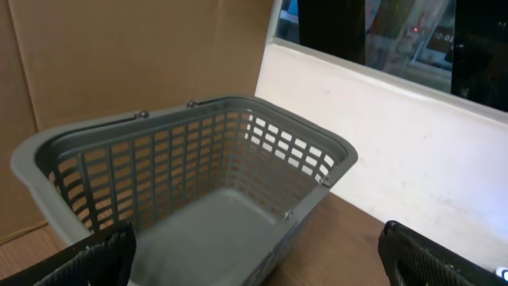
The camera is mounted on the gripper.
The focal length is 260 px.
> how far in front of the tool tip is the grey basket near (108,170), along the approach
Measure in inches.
~10.0 in
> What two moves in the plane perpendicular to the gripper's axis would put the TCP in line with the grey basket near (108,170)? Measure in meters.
0.221 m to the left and 0.133 m down
